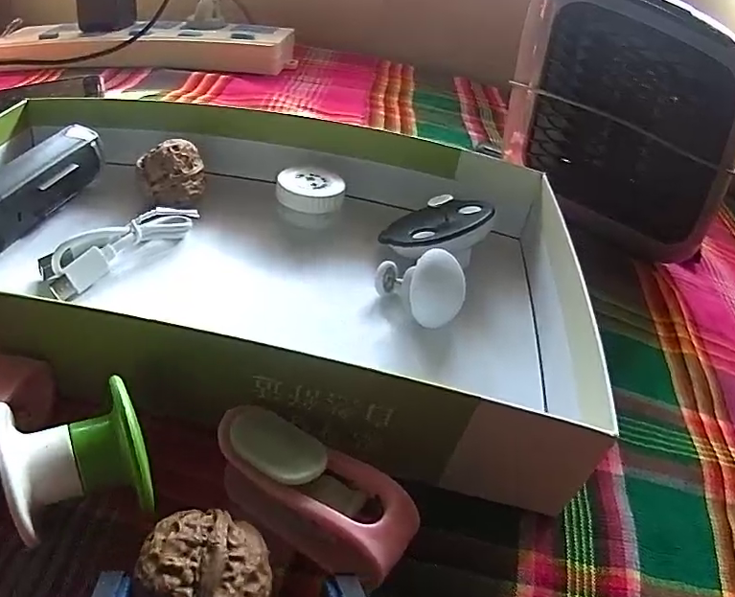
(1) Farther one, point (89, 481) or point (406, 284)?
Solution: point (406, 284)
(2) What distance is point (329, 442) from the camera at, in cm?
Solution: 13.9 cm
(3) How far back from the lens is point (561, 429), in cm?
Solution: 12.8 cm
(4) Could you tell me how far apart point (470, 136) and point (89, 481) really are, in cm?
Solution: 33.1 cm
